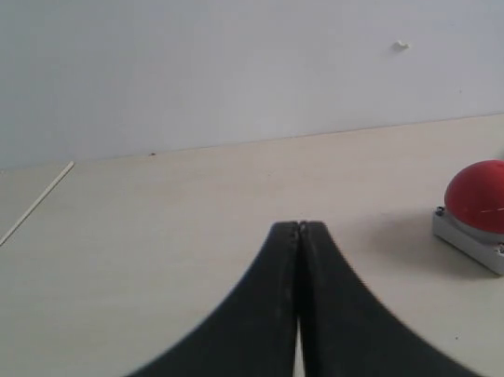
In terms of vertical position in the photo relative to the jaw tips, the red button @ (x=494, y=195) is further up.
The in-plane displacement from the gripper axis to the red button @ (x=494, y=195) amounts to 17.0 cm to the right and 12.0 cm down.
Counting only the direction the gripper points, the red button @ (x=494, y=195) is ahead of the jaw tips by 25.6 cm.
